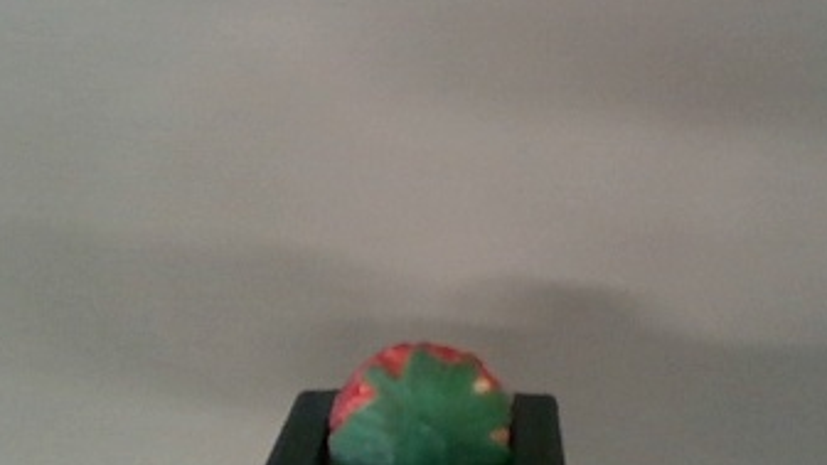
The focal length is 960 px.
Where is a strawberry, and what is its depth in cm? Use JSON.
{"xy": [419, 421], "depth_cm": 13.3}
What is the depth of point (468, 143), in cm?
18.2
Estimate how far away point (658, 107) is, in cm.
17.6
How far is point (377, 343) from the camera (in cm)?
19.7
